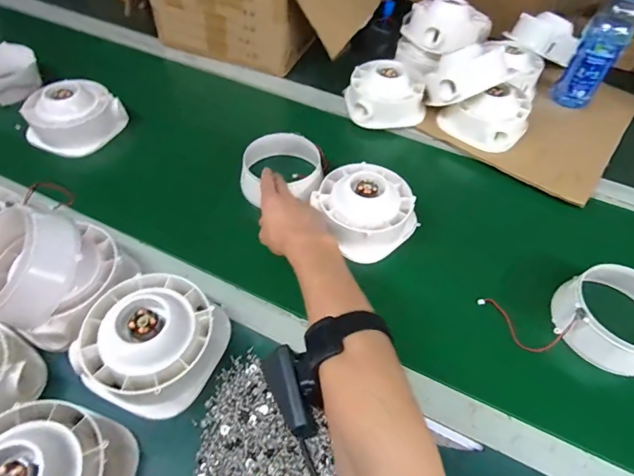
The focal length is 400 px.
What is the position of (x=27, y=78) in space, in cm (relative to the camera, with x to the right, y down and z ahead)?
(-51.7, -28.5, 72.2)

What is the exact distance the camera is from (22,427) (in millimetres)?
362

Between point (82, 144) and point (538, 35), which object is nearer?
point (82, 144)

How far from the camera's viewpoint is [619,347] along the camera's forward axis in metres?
0.450

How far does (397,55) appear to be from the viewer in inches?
31.21

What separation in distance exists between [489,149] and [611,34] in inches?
10.71

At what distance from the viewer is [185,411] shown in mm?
419

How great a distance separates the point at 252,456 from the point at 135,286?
218 millimetres

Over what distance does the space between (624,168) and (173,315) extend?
1019 millimetres

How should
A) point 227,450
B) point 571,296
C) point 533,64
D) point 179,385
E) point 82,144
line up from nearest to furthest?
1. point 227,450
2. point 179,385
3. point 571,296
4. point 82,144
5. point 533,64

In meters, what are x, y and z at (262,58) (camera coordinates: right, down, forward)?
(-0.104, -0.344, 0.776)

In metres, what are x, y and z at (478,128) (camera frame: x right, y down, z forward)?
(0.265, -0.180, 0.663)

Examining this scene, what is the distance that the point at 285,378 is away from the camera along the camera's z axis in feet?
1.071

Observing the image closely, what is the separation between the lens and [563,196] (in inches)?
24.67

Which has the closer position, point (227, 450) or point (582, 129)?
point (227, 450)

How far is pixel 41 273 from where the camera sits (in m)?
0.402

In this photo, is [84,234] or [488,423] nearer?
[488,423]

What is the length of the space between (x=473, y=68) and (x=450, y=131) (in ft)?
0.330

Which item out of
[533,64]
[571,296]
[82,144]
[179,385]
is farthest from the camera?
[533,64]

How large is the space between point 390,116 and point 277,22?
0.265 meters

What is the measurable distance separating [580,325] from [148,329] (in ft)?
1.551

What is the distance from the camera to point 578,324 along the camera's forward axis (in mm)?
462

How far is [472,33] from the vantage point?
73.5cm
